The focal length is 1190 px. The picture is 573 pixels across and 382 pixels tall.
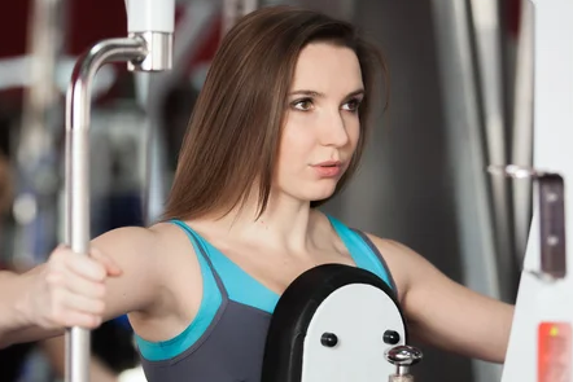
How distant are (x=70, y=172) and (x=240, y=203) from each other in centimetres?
51

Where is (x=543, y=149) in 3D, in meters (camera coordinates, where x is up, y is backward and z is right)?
(0.04, -1.27, 0.28)

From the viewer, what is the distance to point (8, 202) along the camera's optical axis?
363cm

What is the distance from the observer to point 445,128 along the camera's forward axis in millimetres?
2571

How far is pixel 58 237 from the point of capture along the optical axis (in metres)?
5.19

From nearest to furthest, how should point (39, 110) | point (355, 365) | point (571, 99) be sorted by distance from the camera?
1. point (571, 99)
2. point (355, 365)
3. point (39, 110)

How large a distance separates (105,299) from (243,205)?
11.8 inches

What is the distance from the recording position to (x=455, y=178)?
102 inches

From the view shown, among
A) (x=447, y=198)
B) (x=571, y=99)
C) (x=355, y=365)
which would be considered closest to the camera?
(x=571, y=99)

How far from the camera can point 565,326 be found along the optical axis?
4.06 ft

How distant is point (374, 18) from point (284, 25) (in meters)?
0.89

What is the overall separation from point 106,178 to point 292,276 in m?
4.28

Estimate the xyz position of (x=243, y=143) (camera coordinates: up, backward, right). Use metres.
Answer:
(0.07, -1.63, -0.06)

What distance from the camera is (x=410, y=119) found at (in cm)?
253

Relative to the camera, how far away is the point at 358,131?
171cm

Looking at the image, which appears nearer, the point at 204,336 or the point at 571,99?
the point at 571,99

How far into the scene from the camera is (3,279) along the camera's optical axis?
1.45 meters

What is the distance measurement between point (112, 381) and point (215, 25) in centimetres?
342

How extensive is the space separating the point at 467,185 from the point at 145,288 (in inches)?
48.0

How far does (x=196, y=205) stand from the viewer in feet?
5.48

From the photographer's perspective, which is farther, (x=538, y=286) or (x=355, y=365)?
(x=355, y=365)

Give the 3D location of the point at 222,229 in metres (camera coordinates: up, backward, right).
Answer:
(-0.05, -1.67, -0.09)

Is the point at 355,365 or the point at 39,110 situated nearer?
the point at 355,365
